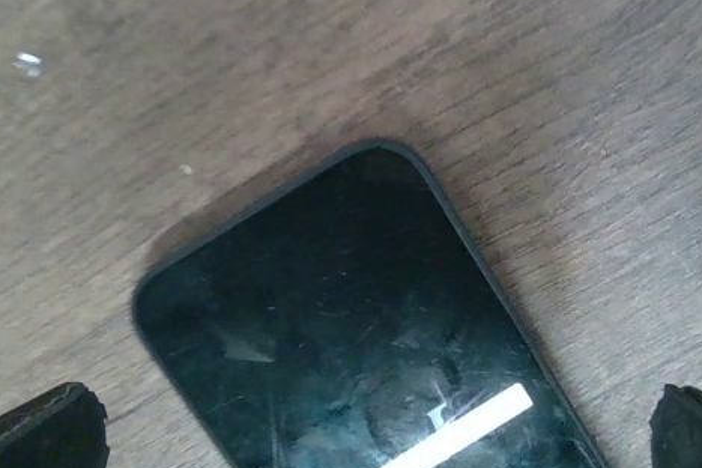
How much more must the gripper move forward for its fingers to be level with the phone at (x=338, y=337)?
1.1 inches
